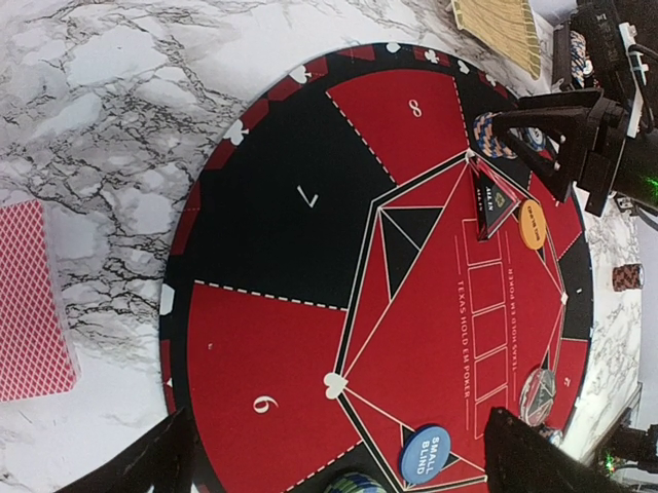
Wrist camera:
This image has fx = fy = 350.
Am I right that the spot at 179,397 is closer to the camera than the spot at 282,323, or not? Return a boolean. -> True
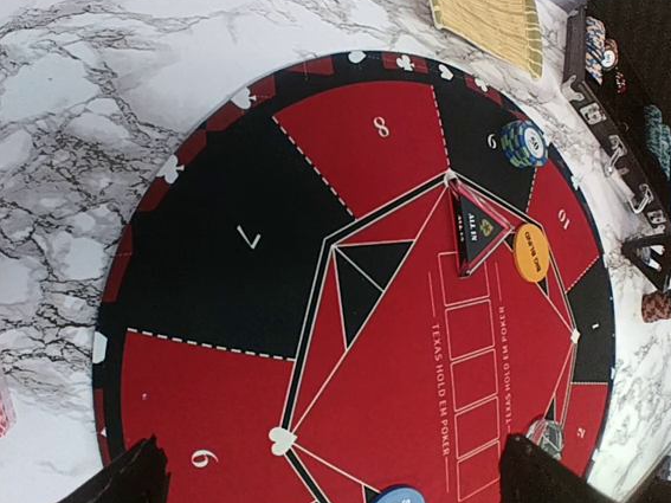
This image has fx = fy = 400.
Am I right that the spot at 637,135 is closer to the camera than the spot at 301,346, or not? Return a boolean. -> False
